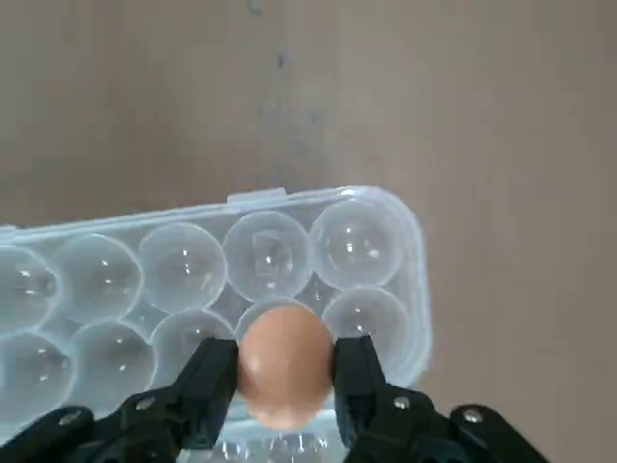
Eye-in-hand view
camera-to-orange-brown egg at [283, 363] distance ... 12 centimetres
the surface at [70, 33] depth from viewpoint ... 22 centimetres
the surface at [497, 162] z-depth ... 22 centimetres
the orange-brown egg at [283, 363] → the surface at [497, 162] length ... 18 centimetres
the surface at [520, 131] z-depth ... 22 centimetres
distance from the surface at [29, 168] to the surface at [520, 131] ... 30 centimetres
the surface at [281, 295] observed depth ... 21 centimetres
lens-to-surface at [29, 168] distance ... 23 centimetres
